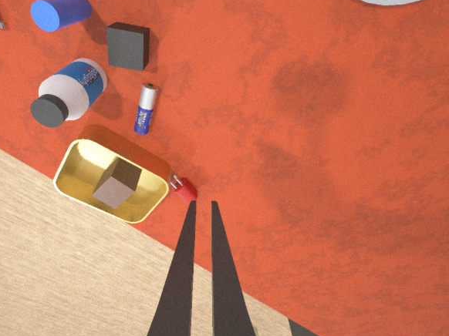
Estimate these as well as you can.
Work out how far the gripper fingertips are from the block at (117, 183). Use cm. Roughly is fine. Digits only.
27
Tell me the sideways offset of the cylinder relative to the end effector. Use cm. Roughly is fine.
left 13
Tell the distance of the fingers tips to the charger. Use cm. Roughly is fine. Digits only.
29
Lateral offset, tool tip to the bottle in cm? Roughly is fine.
left 14
Give the straight-line distance between the tray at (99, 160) and the tool tip. Use cm. Roughly is fine. Digits only.
33
Along the gripper's pointing direction, how far is the fingertip plane from the bottle in cm? Roughly is fine. Digits only.
16
Is 10cm more than the distance from the fingertips to the battery?
No.
